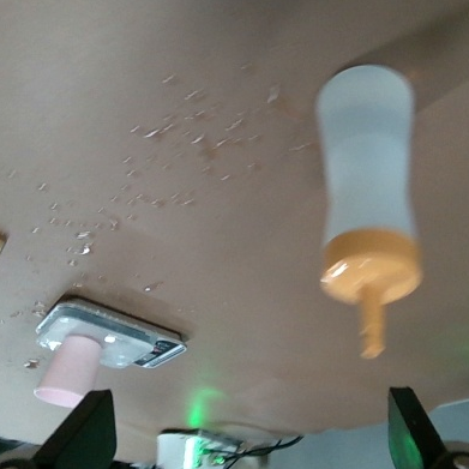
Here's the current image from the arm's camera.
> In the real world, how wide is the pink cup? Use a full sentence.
To grasp the pink cup, the gripper must open about 6.6 cm.
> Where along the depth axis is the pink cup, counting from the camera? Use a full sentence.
The picture puts the pink cup at a depth of 62.6 cm.
